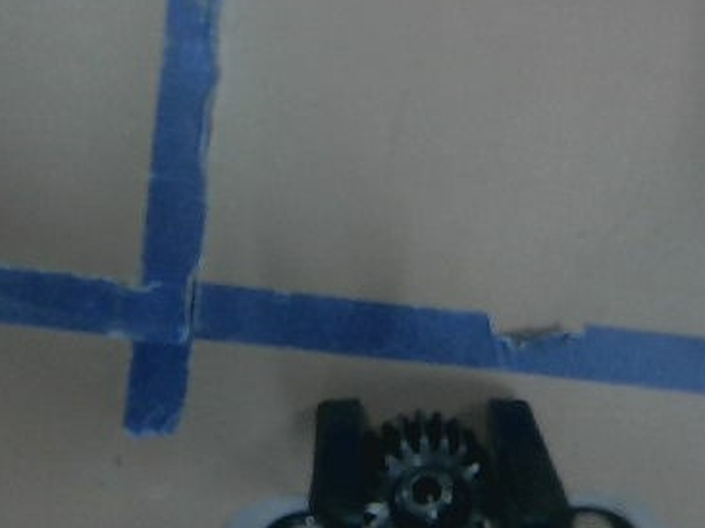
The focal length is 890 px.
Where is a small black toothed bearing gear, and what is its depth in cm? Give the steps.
Location: (422, 511)
Endpoints: (374, 486), (482, 486)
Size in pixels = 482 - 374 = 108 px
Actual size ~ 1.5 cm
Depth = focal length * actual size / size in pixels = 890 * 1.5 / 108 = 12.4 cm
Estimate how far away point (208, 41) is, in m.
0.15
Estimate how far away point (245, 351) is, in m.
0.15
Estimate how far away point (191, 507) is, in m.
0.15
